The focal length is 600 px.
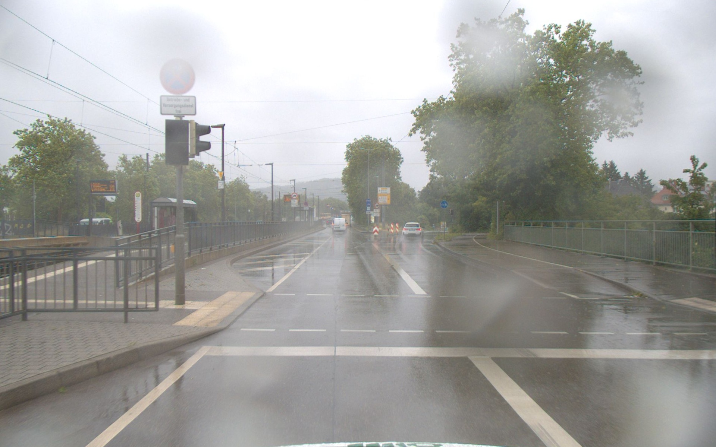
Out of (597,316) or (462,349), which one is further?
(597,316)

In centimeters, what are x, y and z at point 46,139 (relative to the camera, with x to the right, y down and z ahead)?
(-3368, -817, 6385)

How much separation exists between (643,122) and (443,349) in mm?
34051

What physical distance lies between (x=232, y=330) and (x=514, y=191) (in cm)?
3302

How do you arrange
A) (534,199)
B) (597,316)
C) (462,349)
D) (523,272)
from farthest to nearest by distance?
1. (534,199)
2. (523,272)
3. (597,316)
4. (462,349)

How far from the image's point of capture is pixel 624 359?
268 inches

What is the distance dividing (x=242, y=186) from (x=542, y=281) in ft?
28.1

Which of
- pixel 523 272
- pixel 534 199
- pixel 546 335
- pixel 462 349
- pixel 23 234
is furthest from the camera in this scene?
pixel 534 199

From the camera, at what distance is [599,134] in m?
35.0

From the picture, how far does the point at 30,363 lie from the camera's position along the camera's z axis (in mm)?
5772

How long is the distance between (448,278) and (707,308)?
3593 centimetres

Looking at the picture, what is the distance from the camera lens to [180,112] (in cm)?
1031

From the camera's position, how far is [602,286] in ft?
47.9

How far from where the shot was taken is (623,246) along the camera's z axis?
20.8 meters

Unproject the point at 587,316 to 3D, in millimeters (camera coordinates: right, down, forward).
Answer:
(3717, 1529, 9983)

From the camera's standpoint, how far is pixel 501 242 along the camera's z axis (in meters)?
42.3

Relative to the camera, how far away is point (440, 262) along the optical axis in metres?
47.1

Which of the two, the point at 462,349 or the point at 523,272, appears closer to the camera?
the point at 462,349

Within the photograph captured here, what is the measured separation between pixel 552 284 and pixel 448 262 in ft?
106

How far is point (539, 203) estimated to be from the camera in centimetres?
3768

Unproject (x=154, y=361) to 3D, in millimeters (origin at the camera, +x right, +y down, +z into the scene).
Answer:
(-2264, 1464, 6525)

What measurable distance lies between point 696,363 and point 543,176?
31.4 m

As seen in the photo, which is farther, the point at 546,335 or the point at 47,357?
the point at 546,335
